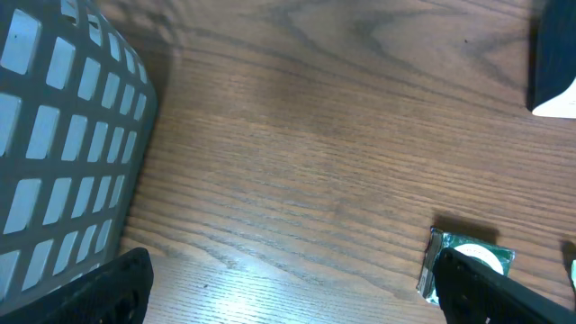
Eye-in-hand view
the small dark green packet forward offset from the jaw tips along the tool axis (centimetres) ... 12
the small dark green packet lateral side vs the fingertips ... right
